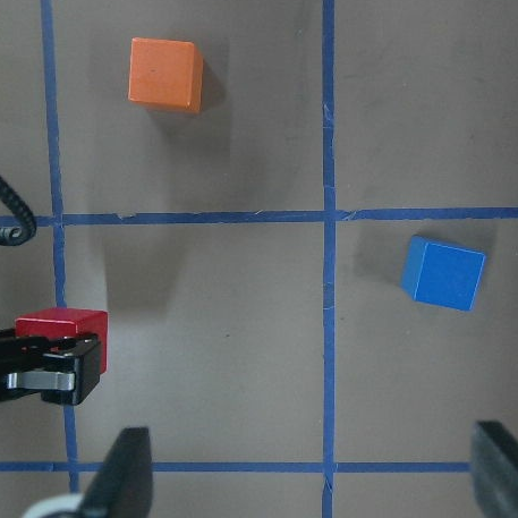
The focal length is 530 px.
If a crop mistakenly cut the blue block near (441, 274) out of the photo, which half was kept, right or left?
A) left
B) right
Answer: A
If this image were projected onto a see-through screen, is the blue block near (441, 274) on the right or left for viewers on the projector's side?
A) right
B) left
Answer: A
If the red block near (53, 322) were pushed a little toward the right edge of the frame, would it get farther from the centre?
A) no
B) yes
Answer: A
